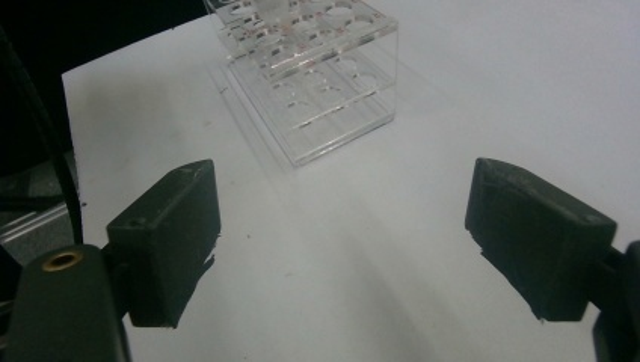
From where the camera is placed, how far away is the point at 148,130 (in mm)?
268

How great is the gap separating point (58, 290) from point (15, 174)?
5.451ft

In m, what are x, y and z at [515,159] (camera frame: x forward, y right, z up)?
(0.198, 0.119, 0.013)

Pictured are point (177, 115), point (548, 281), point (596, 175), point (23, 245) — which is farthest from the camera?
point (23, 245)

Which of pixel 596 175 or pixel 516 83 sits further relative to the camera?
pixel 516 83

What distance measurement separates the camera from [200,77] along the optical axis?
303 millimetres

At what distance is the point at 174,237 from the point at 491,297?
14.6cm

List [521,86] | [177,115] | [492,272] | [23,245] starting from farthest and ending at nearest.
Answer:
[23,245] > [177,115] > [521,86] > [492,272]

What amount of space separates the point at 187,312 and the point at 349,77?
17.2 centimetres

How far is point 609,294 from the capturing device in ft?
0.206

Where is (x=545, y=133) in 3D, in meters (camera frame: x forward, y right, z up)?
(0.206, 0.143, 0.030)

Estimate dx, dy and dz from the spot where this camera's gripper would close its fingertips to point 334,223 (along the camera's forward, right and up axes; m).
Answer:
(0.079, 0.000, -0.019)

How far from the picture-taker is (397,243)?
178 millimetres

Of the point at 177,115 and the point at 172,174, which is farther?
the point at 177,115

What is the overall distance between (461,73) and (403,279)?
174 mm

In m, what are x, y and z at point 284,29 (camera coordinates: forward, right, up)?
(0.197, -0.021, 0.091)

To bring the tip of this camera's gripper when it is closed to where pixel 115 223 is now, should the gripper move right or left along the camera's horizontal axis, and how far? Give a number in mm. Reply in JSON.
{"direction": "left", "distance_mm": 50}

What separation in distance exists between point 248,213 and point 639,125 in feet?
0.805

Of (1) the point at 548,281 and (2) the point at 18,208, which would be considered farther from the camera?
(2) the point at 18,208

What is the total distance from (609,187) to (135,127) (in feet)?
1.082

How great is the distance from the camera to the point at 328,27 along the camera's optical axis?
0.617ft

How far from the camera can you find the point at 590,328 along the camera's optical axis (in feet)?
0.461

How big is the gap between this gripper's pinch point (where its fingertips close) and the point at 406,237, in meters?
0.081

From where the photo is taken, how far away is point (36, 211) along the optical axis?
1137mm

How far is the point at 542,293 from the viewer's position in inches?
2.87

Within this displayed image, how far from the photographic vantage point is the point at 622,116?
205 mm

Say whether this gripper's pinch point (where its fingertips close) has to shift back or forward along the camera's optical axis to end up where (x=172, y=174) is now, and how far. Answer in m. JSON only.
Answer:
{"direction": "back", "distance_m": 0.025}
